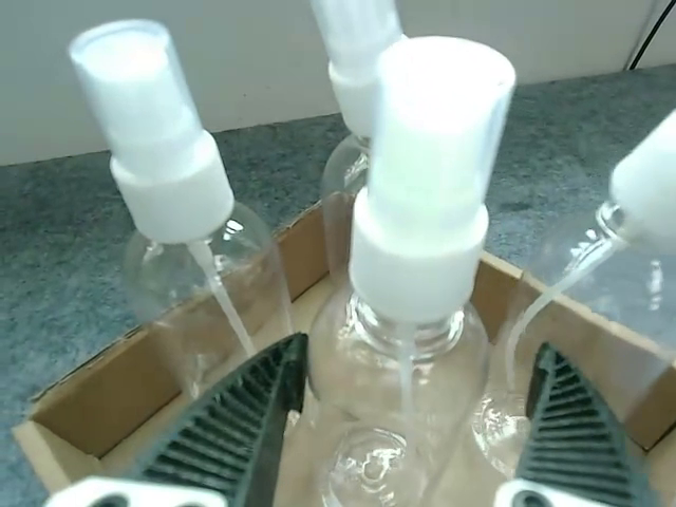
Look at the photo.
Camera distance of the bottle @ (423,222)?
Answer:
6.9 centimeters
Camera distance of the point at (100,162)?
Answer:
30.7 centimeters
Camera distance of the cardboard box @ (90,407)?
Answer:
16.0 centimeters
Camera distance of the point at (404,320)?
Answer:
8.3 centimeters
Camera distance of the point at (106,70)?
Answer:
8.3 centimeters
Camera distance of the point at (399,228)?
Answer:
7.0 centimeters
